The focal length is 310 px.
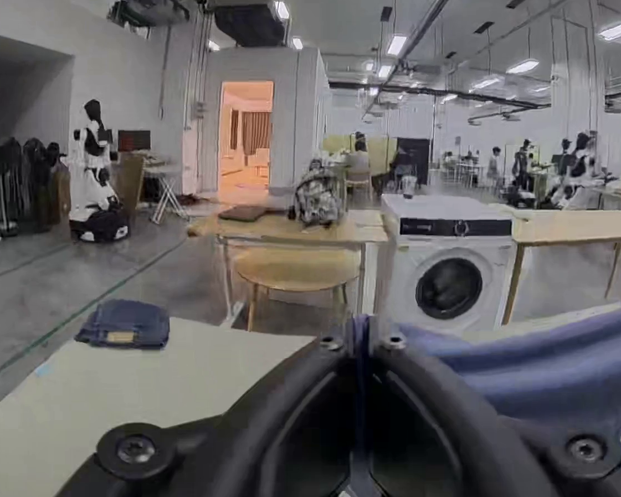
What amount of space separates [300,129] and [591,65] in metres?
6.513

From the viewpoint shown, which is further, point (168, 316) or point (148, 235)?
point (148, 235)

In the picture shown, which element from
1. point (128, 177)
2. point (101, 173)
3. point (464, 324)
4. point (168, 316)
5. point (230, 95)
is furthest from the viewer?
point (230, 95)

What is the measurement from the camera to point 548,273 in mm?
2645

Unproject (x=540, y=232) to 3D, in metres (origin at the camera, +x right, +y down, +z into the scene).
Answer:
(1.230, -0.029, 1.405)

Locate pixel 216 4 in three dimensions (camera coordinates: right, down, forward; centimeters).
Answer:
(-169.8, -379.5, 391.6)

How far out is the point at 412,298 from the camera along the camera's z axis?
1468mm

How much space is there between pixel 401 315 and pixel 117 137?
5121 millimetres

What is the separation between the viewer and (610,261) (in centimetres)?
266.5

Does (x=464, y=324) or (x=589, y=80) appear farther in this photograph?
(x=589, y=80)

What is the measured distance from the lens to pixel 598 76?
13.018 feet

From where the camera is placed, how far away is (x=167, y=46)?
4.897m

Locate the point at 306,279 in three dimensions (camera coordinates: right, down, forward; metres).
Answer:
(-0.025, 0.166, 1.692)

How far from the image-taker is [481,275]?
1402 mm

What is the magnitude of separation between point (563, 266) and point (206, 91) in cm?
681.8

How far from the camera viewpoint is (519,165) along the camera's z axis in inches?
220.02

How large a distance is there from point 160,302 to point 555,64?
7966mm

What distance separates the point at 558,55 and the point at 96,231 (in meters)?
8.640

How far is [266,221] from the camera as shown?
5.280ft

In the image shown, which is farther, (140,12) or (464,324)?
(140,12)

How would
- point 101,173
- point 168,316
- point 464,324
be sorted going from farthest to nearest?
1. point 101,173
2. point 464,324
3. point 168,316

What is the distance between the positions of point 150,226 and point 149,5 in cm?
357.6

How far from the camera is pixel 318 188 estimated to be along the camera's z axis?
156.3 centimetres
